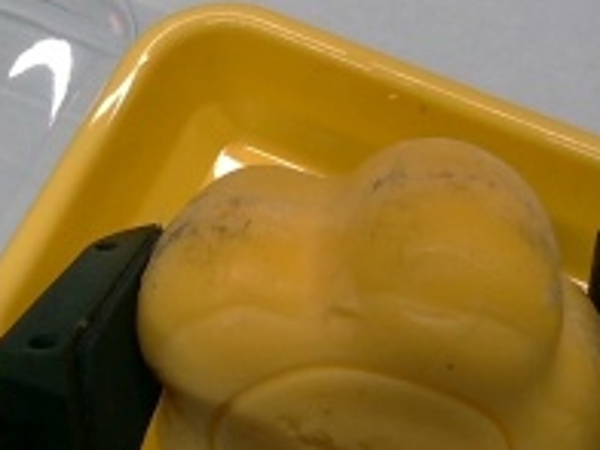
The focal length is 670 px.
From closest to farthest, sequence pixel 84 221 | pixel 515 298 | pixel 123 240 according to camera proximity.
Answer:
pixel 515 298 → pixel 123 240 → pixel 84 221

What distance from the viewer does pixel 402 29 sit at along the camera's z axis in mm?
170

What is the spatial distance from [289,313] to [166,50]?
7.5 centimetres

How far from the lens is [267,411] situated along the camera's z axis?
7.4 cm

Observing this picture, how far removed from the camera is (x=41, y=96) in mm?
166

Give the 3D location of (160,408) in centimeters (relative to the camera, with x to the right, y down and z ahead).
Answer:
(-1.8, 2.4, 8.6)

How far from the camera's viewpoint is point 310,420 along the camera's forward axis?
7.4cm

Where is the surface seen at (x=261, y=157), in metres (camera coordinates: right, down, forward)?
(-0.008, -0.015, 0.148)

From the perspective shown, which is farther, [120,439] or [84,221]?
[84,221]

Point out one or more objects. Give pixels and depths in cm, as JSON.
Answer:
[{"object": "lumpy yellow toy", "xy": [384, 341], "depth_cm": 6.7}]

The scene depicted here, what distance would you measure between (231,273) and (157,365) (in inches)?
0.60

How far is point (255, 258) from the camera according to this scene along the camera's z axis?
0.074 m

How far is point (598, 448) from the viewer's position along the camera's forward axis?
2.94 inches

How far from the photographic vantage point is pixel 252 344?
0.072 meters

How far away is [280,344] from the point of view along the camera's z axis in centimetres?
7.1

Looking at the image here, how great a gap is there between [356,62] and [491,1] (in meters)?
0.067

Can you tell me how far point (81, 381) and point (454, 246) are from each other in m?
0.040

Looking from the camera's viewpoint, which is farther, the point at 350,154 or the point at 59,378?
the point at 350,154
